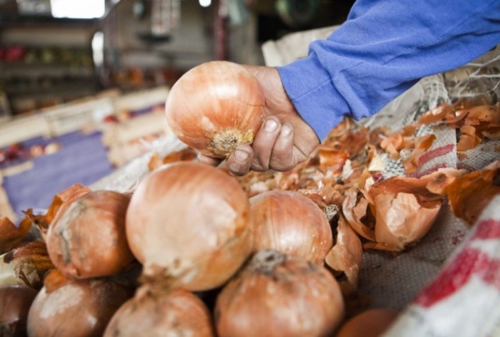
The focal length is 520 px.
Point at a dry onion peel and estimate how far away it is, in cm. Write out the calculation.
Pixel: (346, 253)
Opposite edges: (342, 216), (352, 287)
Apparent span = √((352 − 342)² + (287 − 216)²) = 72 px
Real span ≈ 5.8 cm
Depth = focal length × real span ÷ apparent span = 520 × 5.8 ÷ 72 = 41.9 cm
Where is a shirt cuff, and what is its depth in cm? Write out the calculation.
Pixel: (313, 95)
Opposite edges: (292, 62), (334, 126)
Apparent span = √((334 − 292)² + (126 − 62)²) = 77 px
Real span ≈ 8.4 cm
Depth = focal length × real span ÷ apparent span = 520 × 8.4 ÷ 77 = 56.7 cm
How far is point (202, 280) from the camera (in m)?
0.348
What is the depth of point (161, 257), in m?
0.338
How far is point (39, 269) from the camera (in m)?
0.457
